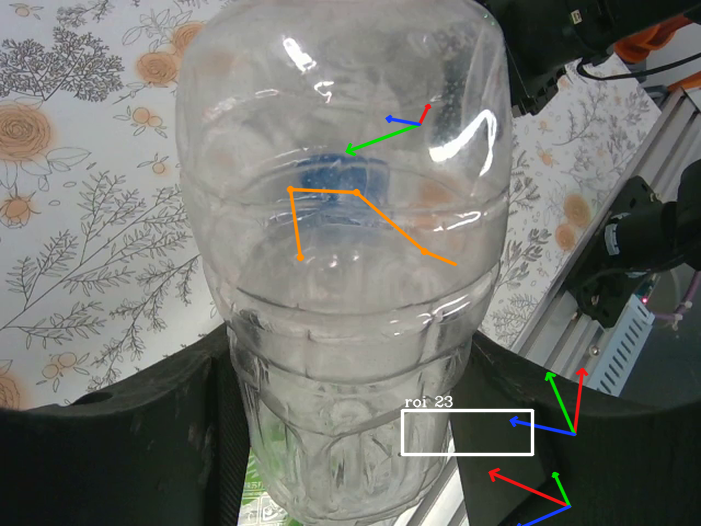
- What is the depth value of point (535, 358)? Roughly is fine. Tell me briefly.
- I'd say 40 cm.
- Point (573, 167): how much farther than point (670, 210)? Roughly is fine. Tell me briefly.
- 7 cm more distance.
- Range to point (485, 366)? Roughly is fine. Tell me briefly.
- 9 cm from the camera.
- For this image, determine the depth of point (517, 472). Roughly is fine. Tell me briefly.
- It's about 7 cm away.
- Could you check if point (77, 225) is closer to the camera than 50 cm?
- yes
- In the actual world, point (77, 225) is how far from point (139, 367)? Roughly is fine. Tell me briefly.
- About 10 cm, straight-line.
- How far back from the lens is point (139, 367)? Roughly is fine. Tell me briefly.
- Close to 28 cm.
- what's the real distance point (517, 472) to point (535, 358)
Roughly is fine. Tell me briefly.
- 36 cm or so.
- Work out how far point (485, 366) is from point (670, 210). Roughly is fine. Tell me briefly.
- They're about 44 cm apart.
